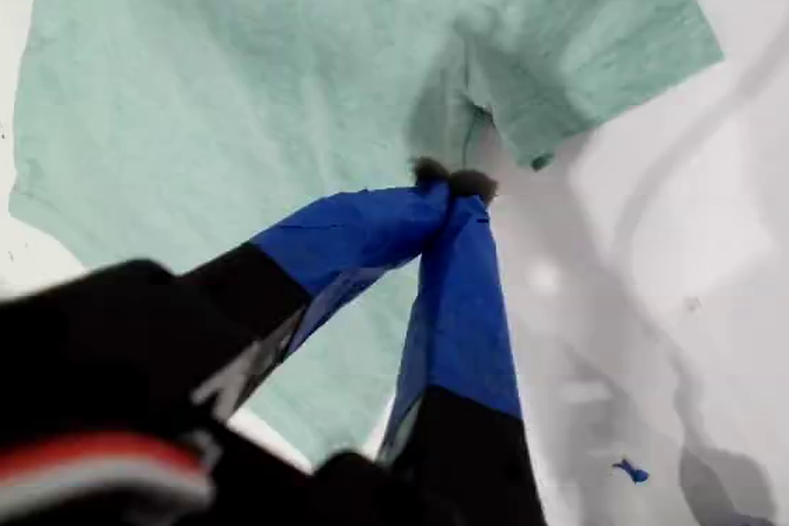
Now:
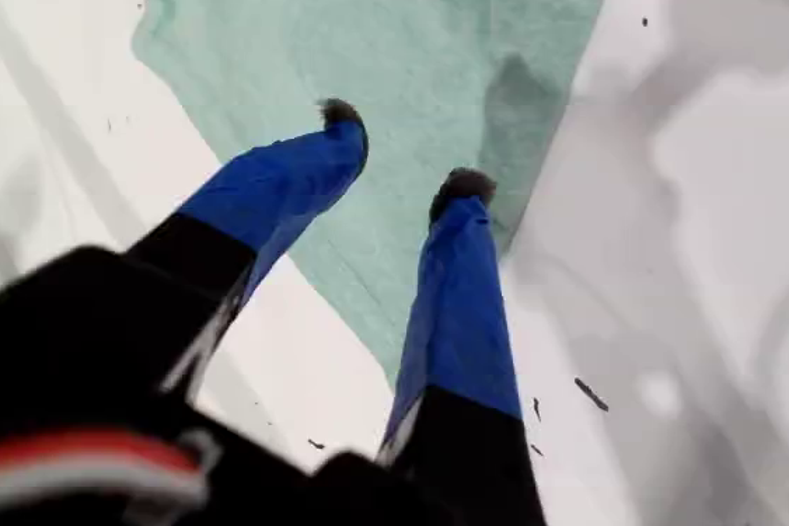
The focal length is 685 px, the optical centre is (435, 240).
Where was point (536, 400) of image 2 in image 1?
hidden
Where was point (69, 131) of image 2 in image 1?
out of view
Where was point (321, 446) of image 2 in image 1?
hidden
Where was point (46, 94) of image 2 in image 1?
out of view
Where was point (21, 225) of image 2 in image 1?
out of view
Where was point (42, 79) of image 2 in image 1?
out of view
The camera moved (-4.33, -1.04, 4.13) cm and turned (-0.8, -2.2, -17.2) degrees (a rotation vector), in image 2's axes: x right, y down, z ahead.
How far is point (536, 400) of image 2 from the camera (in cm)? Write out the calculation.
Same point in image 1: hidden, so can't triangulate
Estimated depth ~ 28.1 cm
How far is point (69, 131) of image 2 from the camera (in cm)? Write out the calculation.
Same point in image 1: out of view, so can't triangulate
Estimated depth ~ 45.4 cm
